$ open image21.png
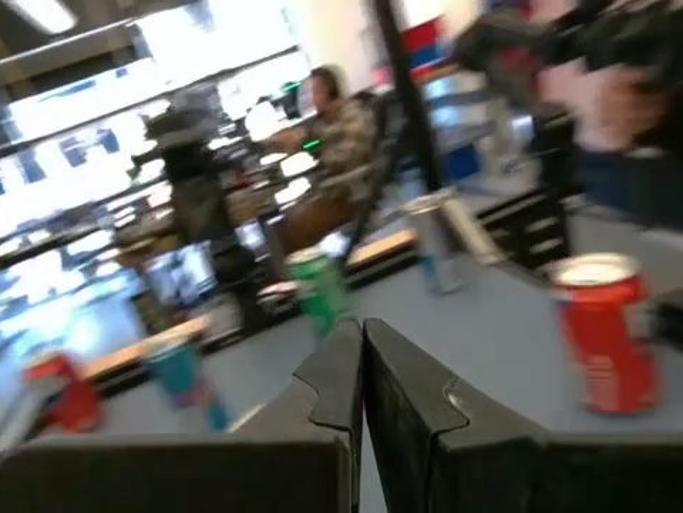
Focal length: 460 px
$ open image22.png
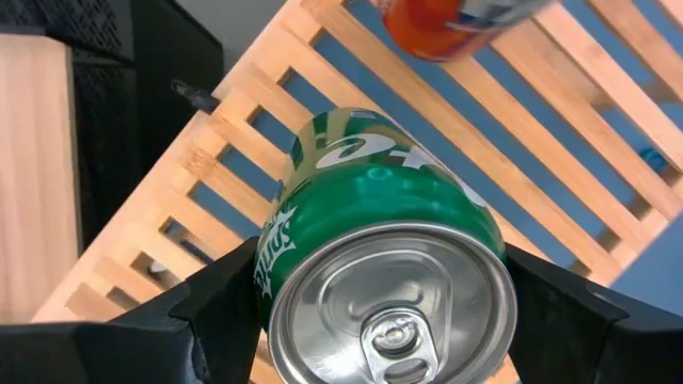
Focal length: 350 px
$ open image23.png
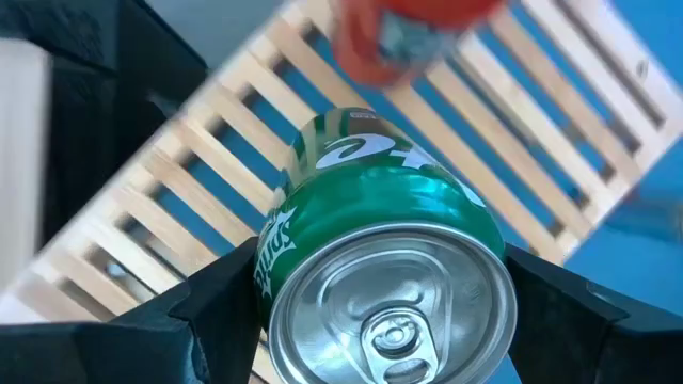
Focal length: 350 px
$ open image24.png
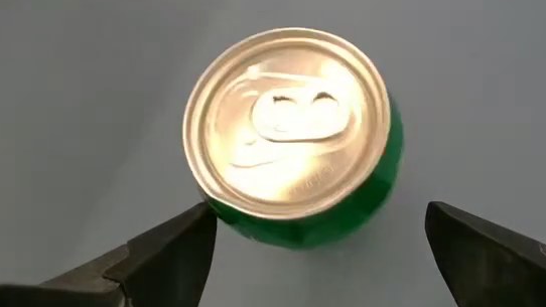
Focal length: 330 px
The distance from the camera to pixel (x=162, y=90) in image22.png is 2 ft.
